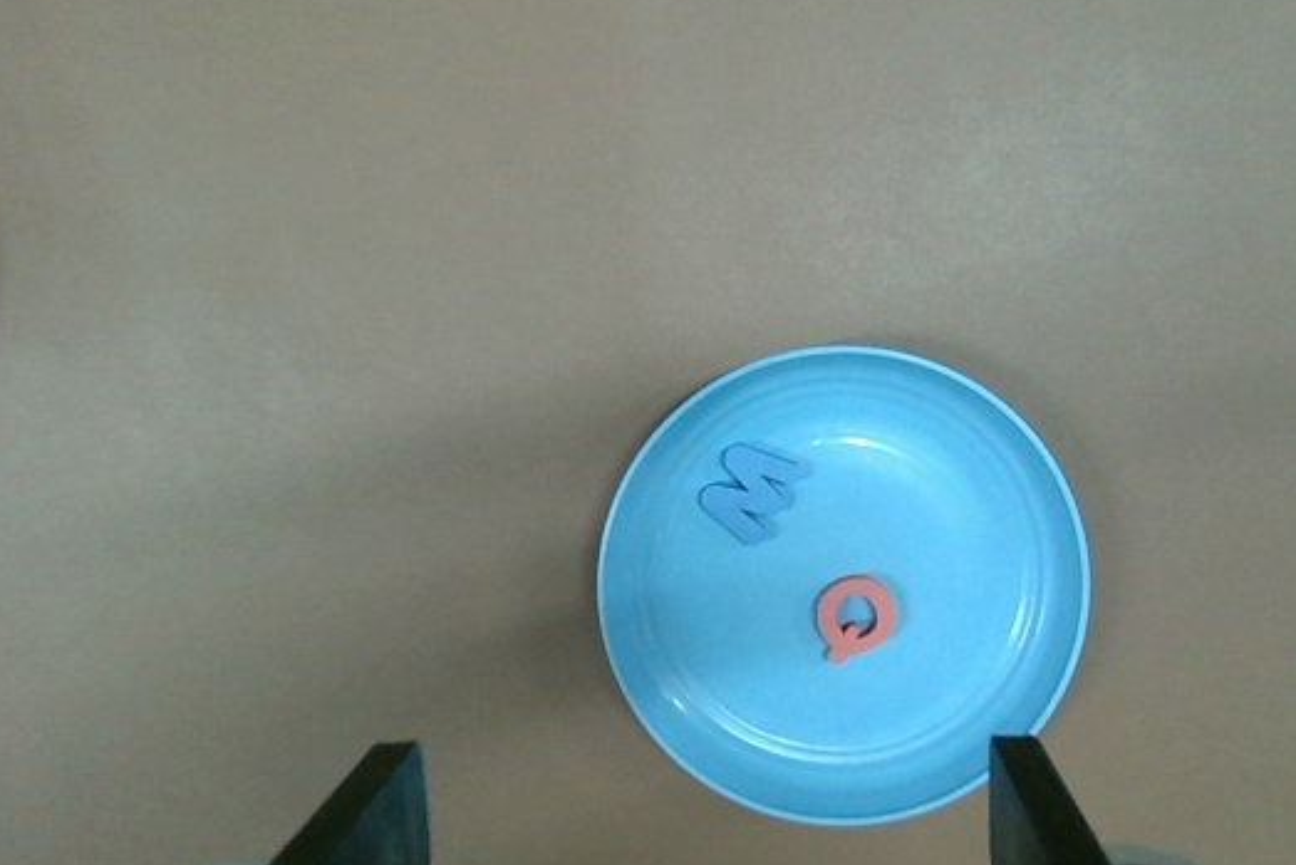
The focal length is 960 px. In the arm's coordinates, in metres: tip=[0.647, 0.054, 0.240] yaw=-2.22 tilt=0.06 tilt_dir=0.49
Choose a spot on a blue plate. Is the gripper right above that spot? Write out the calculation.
Blue plate: at (843, 571)
Where the gripper would land: (775, 495)
Gap right in the picture ~ 0.028 m
Gap up in the picture ~ -0.032 m
Picture right, in the arm's axes = (cos(yaw), sin(yaw)) = (cos(-2.22), sin(-2.22)) = (-0.605, -0.797)
Picture up, in the arm's axes = (-sin(yaw), cos(yaw)) = (0.797, -0.605)
Move = gap right * picture right + gap up * picture up = 0.028 * (-0.605, -0.797) + (-0.032) * (0.797, -0.605) = (-0.042, -0.003) m
Goal = tip + move = (0.647, 0.054) + (-0.042, -0.003) = (0.605, 0.051) m
Length of the move = sqrt((-0.042)**2 + (-0.003)**2) = 0.042 m
Lined up (within 0.02 m)? 0.042 >= 0.02, so no
